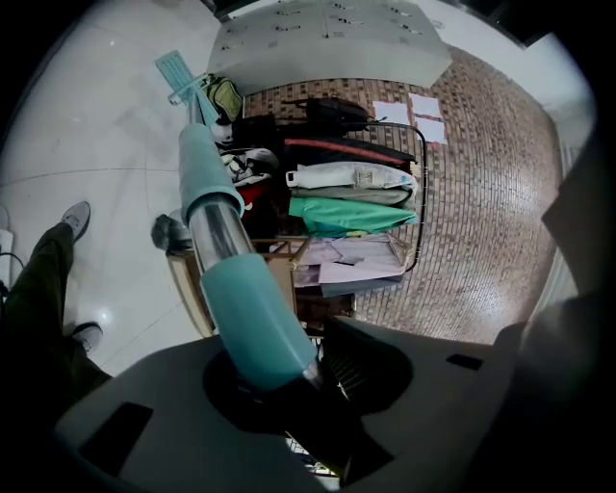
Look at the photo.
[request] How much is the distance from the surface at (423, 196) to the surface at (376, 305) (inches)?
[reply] Best guess: 40.7 inches.
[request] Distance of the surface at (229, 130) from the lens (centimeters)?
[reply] I'd estimate 100.9 centimeters.
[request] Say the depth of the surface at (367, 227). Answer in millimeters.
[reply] Roughly 718 millimeters.
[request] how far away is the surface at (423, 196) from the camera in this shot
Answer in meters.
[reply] About 0.775 meters from the camera.
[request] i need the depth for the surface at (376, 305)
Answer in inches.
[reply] Depth: 50.2 inches.
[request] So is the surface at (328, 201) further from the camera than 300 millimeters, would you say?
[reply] yes
